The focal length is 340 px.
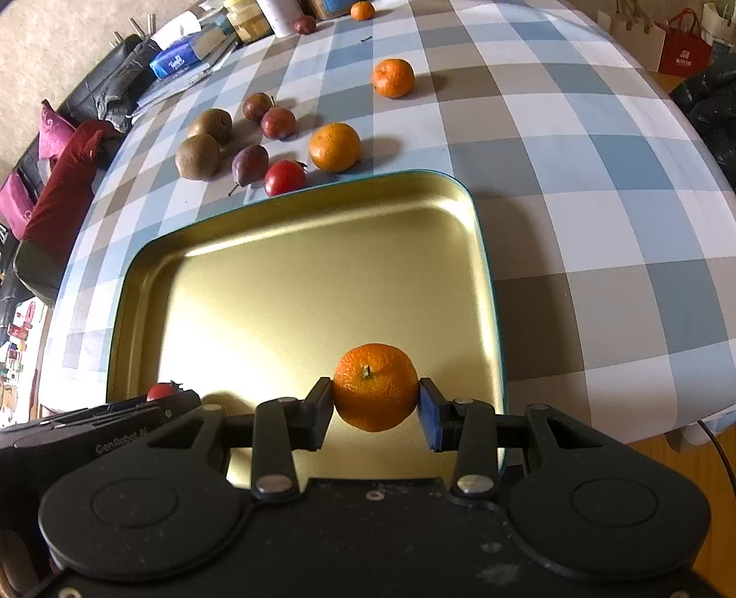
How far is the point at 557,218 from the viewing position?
0.695ft

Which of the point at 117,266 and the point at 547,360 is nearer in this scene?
the point at 547,360

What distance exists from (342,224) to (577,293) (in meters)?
0.173

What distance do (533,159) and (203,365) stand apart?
0.308 metres

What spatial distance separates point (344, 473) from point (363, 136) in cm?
27.6

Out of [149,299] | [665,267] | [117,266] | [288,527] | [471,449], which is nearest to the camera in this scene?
[288,527]

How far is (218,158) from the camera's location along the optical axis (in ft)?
1.068

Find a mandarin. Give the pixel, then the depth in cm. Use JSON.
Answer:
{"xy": [375, 386], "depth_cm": 12.5}

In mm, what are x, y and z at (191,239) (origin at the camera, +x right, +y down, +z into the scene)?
(-166, -57, 273)

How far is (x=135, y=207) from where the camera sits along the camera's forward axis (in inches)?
14.83

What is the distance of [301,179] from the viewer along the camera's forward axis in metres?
0.270

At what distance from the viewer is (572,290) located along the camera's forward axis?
0.192 meters

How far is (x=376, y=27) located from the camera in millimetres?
391

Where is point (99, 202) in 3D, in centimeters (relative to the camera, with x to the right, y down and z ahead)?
(-49.2, -17.7, 44.1)

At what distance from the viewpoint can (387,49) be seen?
0.353 m

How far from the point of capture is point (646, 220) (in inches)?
7.53

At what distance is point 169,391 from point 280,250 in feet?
0.448

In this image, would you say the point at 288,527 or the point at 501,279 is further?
the point at 501,279
